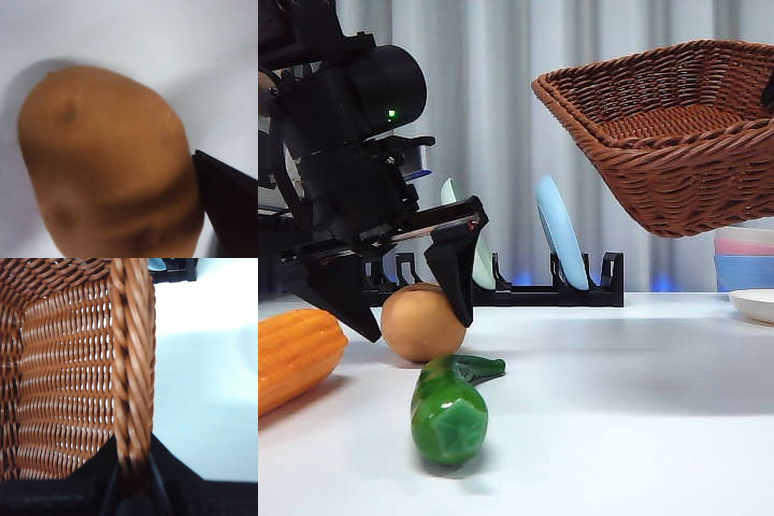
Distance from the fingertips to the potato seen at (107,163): 0.032 metres.
